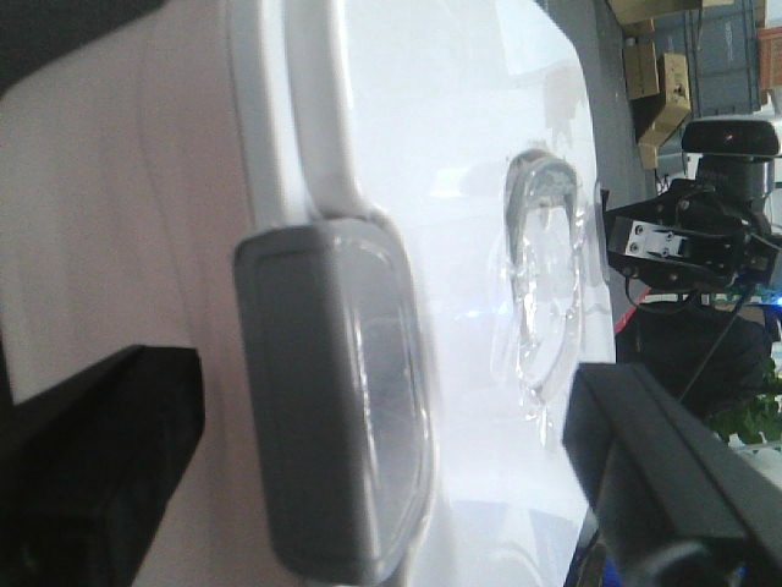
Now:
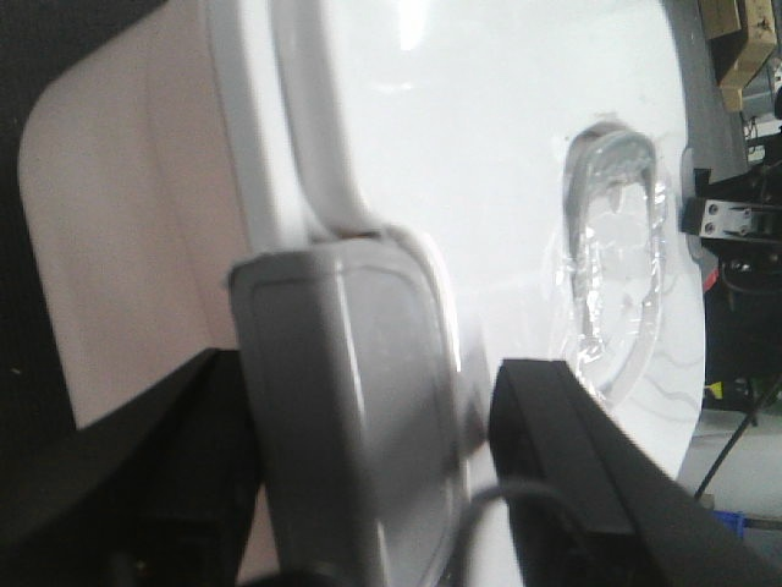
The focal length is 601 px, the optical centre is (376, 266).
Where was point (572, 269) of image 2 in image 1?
[512, 272]
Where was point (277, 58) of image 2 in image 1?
[287, 38]
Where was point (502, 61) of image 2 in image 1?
[465, 76]
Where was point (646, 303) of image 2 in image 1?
[569, 316]
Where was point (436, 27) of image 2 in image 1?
[415, 35]
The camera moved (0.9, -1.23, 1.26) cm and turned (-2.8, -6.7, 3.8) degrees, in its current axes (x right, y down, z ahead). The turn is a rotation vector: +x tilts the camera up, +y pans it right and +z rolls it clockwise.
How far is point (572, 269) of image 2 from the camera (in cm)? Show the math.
Match in image 1: (512, 272)
Lens distortion: small
Corrected for the turn = (512, 272) rotated by (2.8, 6.7, -3.8) degrees = (588, 231)
Disparity in y = 231 - 269 = -38 px
Pixels from centre = 231 - 266 = -35 px
Depth = (focal length * move down - pixels from centre * move ahead) / disparity = (601 * (-1.23) - (-35) * 1.26) / (-38) = (-739.23 - (-44.1)) / (-38) = -695.13 / (-38) = 18.3 cm
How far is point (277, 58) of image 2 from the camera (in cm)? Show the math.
Match in image 1: (287, 38)
Lens distortion: small
Corrected for the turn = (287, 38) rotated by (2.8, 6.7, -3.8) degrees = (341, 11)
Disparity in x = 341 - 277 = 64 px
Pixels from centre = 341 - 376 = -35 px
Depth = (focal length * move right - pixels from centre * move ahead) / disparity = (601 * 0.9 - (-35) * 1.26) / 64 = (540.9 - (-44.1)) / 64 = 585 / 64 = 9.1 cm
